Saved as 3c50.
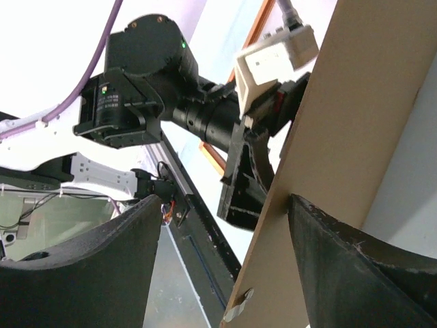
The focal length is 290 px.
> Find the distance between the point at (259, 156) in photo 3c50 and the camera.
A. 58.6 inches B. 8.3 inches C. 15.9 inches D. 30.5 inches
B. 8.3 inches
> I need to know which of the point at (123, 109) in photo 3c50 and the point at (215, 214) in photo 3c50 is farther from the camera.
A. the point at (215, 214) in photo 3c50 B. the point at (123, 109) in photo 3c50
A. the point at (215, 214) in photo 3c50
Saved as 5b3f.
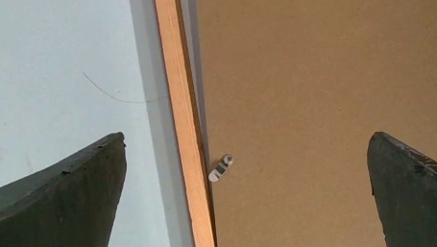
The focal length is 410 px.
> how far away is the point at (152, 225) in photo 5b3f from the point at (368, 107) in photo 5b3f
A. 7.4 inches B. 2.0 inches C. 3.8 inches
A. 7.4 inches
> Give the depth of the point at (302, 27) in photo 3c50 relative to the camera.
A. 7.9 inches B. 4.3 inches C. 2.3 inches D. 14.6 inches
A. 7.9 inches
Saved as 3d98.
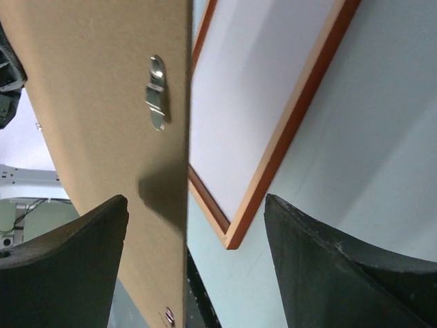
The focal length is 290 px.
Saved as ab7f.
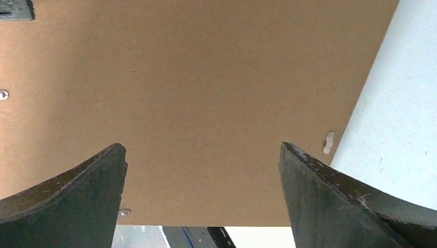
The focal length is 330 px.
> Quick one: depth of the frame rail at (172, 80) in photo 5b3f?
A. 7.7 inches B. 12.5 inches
B. 12.5 inches
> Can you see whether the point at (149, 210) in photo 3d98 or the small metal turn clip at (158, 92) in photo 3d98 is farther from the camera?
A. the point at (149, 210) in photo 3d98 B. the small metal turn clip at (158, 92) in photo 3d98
A. the point at (149, 210) in photo 3d98
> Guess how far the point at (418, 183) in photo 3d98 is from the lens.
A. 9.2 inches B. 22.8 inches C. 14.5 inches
A. 9.2 inches
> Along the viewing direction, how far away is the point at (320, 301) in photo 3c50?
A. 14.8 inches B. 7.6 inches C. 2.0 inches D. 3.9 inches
D. 3.9 inches
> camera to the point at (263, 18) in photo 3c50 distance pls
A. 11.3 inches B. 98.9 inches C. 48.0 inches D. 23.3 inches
D. 23.3 inches
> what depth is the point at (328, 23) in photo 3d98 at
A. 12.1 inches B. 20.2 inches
A. 12.1 inches
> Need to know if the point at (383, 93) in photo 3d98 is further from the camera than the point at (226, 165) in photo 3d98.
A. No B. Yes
A. No
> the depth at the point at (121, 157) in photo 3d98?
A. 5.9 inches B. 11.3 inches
A. 5.9 inches
